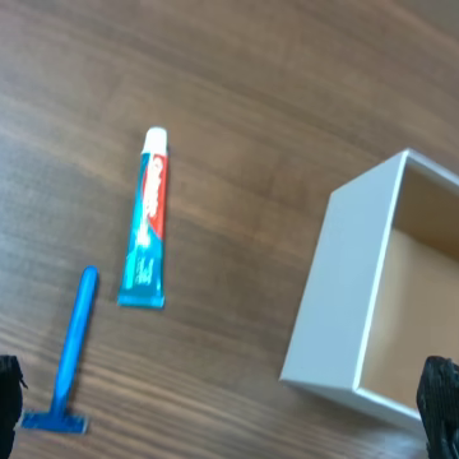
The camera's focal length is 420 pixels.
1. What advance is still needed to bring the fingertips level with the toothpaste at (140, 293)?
About 19.0 centimetres, forward only.
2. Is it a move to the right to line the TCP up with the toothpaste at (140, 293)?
no
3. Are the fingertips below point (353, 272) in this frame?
Yes.
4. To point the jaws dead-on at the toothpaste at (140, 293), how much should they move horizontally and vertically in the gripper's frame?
Shift 6.1 centimetres to the left and 10.9 centimetres down.
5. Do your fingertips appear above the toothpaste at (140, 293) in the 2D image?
No.
